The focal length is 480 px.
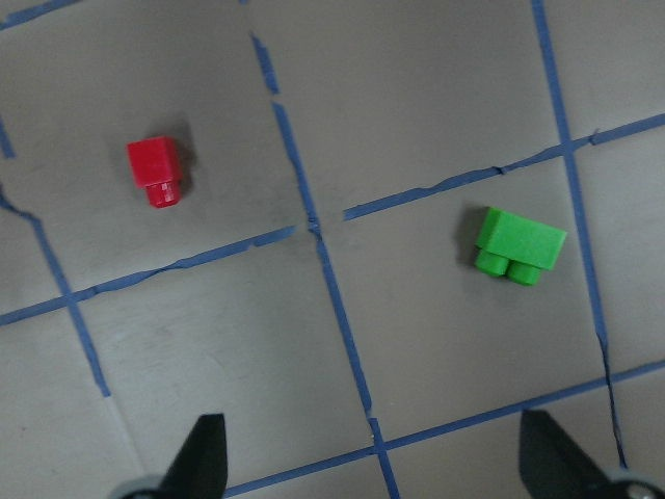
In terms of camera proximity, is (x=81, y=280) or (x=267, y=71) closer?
(x=267, y=71)

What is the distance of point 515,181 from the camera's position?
1.446 ft

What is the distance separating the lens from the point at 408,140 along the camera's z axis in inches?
16.95

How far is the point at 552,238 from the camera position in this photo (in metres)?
0.420

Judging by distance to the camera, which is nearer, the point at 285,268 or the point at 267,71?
the point at 267,71

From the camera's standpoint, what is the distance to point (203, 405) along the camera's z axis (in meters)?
0.475

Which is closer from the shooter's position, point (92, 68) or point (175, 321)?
point (92, 68)

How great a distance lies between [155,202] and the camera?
411 mm

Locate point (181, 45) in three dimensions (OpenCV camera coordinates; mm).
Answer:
(-130, -173, 410)

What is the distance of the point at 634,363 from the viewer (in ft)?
1.571

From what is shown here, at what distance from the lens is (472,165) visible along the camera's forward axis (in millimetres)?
437

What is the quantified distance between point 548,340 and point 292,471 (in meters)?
0.287

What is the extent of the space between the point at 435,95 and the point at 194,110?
8.30 inches

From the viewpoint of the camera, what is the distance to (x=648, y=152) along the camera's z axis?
17.26 inches

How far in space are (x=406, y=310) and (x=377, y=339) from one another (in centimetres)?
4.0

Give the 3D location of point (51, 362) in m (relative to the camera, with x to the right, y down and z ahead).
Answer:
(-0.271, 0.108, 0.462)

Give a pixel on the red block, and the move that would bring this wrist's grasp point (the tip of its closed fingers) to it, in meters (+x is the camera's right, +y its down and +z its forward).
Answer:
(156, 172), offset (-0.159, -0.122, 0.239)

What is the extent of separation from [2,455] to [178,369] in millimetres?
203
